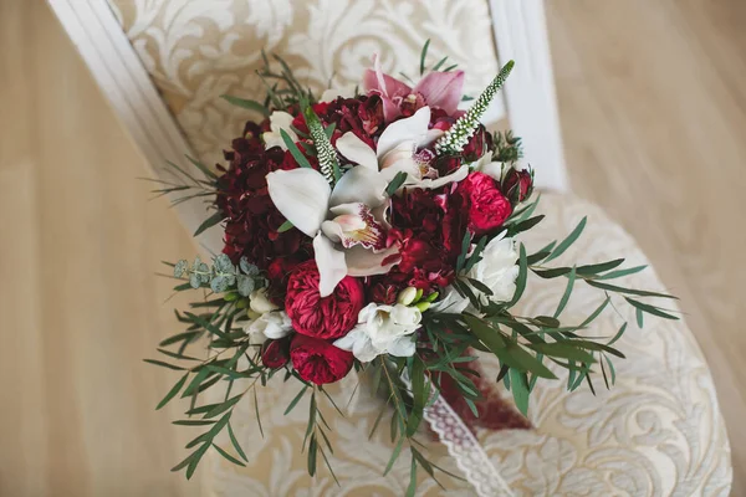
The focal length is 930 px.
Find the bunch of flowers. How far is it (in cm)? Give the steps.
Location: (377, 257)
Edges: (175, 269), (638, 269)
Apparent size = 638 − 175 = 463 px
Real size ≈ 35.4 cm
Depth = focal length × real size / apparent size = 930 × 35.4 / 463 = 71.1 cm
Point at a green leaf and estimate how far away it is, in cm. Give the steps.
Location: (628, 290)
Edges: (586, 282), (678, 298)
Apparent size = √((678 − 586)² + (298 − 282)²) = 93 px
Real size ≈ 7.5 cm
Depth = focal length × real size / apparent size = 930 × 7.5 / 93 = 75.0 cm
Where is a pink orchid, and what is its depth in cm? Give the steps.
Location: (415, 96)
Edges: (366, 90), (460, 93)
Apparent size = √((460 − 366)² + (93 − 90)²) = 94 px
Real size ≈ 7.9 cm
Depth = focal length × real size / apparent size = 930 × 7.9 / 94 = 78.2 cm
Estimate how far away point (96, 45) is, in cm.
85.5
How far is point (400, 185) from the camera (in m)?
0.696
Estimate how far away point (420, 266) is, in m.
0.695
